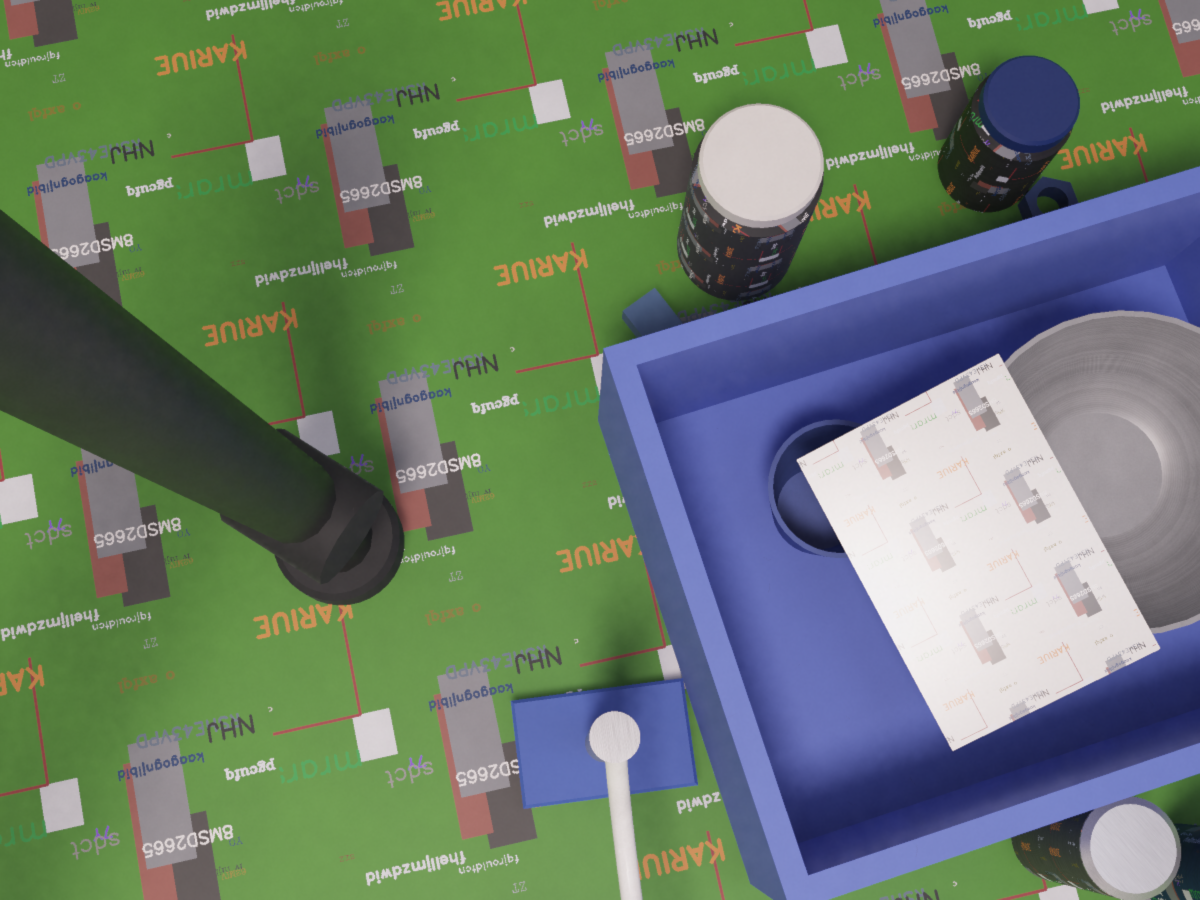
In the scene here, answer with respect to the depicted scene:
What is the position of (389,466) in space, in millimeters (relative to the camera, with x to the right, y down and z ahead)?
(-133, 10, 946)

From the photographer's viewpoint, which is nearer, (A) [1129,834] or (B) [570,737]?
(A) [1129,834]

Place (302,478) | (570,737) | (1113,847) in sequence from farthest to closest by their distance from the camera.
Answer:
(570,737)
(1113,847)
(302,478)

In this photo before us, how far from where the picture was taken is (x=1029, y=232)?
0.81 meters

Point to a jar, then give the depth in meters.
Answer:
[1008, 133], 0.880 meters

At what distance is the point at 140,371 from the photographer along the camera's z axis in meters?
0.45

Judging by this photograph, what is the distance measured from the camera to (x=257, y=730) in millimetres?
911

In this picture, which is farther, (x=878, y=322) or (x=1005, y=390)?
(x=878, y=322)

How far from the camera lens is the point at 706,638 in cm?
75.8

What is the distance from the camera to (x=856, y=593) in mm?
932

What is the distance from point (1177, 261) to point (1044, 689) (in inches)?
12.97

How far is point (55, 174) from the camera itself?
0.98m

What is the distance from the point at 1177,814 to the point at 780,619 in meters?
0.27

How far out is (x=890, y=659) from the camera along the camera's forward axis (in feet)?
3.03

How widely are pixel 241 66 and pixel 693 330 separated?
40.5cm

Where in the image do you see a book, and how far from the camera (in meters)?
(977, 553), 0.799 meters

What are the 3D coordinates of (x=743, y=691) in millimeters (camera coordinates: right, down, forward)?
(72, 122, 753)

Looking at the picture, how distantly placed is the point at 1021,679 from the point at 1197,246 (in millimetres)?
320

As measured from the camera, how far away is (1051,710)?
3.017ft
